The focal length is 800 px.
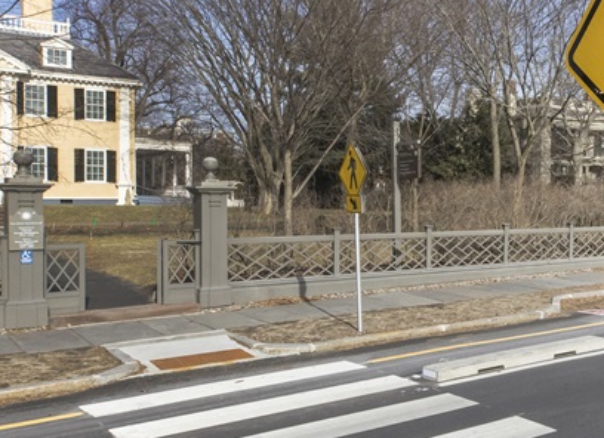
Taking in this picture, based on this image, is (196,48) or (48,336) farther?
(196,48)

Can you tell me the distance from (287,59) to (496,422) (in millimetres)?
16357

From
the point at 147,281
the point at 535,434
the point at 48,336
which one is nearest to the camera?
the point at 535,434

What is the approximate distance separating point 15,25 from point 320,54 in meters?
28.8

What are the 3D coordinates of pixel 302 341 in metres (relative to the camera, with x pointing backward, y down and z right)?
(-12.18, 1.82, 0.07)

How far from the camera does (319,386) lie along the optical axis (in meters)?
9.51

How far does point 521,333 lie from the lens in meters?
12.6

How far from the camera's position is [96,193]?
148 feet

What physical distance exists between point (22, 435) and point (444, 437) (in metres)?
3.99

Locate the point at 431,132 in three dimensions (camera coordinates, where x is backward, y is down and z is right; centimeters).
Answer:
(-3292, -360, 544)

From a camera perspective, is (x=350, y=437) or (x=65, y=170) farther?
(x=65, y=170)

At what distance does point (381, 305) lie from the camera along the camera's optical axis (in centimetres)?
1543

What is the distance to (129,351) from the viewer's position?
11.6 m

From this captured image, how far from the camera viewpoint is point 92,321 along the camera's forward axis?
13803mm

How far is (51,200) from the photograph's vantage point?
141ft

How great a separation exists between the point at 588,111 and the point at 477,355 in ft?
75.6

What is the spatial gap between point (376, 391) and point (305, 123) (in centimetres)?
1475

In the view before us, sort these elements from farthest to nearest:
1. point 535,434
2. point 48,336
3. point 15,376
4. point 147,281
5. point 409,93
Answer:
point 409,93, point 147,281, point 48,336, point 15,376, point 535,434

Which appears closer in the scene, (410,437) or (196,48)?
(410,437)

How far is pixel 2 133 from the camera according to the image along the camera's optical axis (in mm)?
40668

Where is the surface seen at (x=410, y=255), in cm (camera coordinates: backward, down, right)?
(-1852, 84, 257)

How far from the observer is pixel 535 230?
2023 cm

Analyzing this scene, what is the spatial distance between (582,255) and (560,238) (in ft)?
3.69
